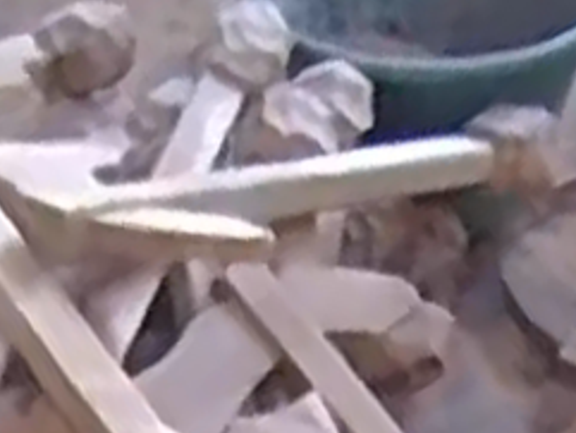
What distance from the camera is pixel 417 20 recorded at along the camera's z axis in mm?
1207

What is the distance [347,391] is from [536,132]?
266 millimetres

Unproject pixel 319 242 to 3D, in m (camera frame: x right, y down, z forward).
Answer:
(0.017, 0.015, 0.902)

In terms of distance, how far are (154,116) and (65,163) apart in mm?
132

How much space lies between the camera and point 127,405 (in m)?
0.708

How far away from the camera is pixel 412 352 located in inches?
36.94

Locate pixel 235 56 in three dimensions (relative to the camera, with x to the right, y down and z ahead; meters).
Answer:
(-0.029, -0.090, 0.928)

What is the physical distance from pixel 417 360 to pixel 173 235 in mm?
234

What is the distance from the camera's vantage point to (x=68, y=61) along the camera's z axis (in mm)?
1013

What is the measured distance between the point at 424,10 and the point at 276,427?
493 mm

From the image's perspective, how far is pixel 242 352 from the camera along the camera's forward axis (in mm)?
832

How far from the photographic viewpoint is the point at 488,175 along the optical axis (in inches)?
39.06

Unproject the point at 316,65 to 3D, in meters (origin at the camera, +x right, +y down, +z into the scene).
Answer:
(0.017, -0.089, 0.973)

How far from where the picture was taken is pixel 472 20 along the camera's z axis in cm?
119.6

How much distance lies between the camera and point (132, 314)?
0.801 metres

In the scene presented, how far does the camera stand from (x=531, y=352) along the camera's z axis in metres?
1.068
